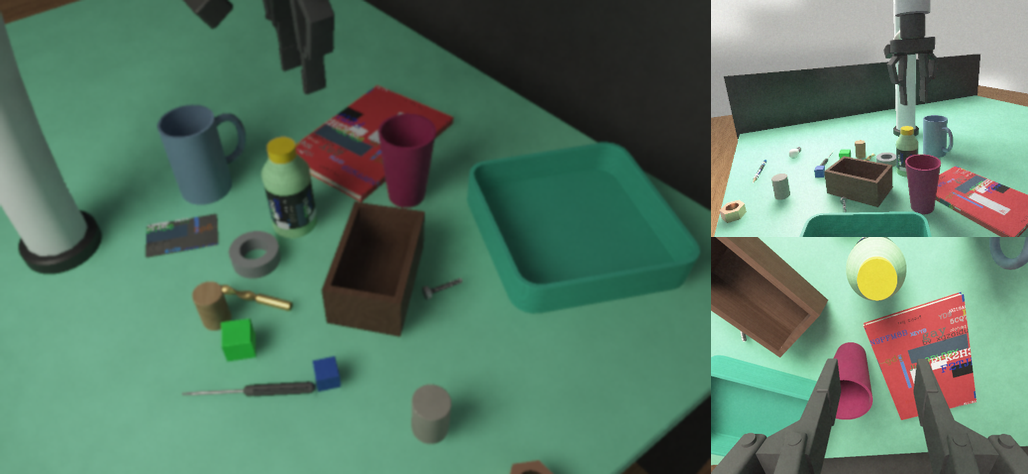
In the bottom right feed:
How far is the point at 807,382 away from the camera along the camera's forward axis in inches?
13.65

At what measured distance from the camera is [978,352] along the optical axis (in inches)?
12.83

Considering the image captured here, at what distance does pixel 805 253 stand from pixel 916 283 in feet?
0.458

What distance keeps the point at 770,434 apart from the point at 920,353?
12.93 inches

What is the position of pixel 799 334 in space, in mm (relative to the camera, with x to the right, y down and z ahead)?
(-80, -25, 250)

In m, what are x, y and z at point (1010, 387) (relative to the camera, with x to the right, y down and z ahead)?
(0.243, 0.055, 0.362)

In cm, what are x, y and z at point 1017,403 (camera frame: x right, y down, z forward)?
(26.9, 8.7, 38.2)

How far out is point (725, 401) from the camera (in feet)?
1.244

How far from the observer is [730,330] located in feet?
1.018

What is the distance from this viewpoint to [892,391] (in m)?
0.354

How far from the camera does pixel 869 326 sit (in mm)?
293

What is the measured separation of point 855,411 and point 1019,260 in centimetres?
22.8

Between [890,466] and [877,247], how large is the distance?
57.2 centimetres

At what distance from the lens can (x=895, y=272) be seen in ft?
0.513

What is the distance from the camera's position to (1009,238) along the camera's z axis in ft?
0.801

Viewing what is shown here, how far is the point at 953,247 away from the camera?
0.250 m

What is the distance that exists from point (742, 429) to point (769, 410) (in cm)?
8.1
